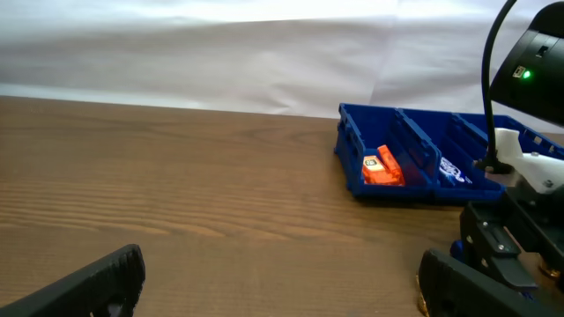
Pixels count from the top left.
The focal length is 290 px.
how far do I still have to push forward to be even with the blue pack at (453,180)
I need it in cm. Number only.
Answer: 30.2
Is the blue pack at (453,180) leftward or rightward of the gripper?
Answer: right
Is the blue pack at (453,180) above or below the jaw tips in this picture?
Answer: above
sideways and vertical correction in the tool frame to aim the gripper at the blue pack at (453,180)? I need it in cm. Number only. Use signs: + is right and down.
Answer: 24.0, 13.8
